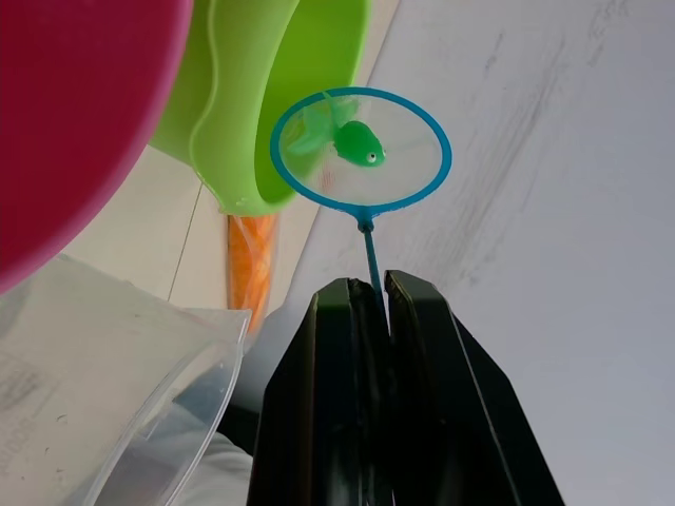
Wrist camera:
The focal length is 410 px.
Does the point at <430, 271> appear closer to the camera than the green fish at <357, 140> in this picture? nope
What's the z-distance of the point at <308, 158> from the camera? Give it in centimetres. Its depth is about 17.8 cm.
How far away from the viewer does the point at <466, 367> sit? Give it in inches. That's 2.5 in.
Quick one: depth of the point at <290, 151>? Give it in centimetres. 17.8 cm.
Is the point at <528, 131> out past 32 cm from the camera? yep
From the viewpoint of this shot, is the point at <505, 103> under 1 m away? yep
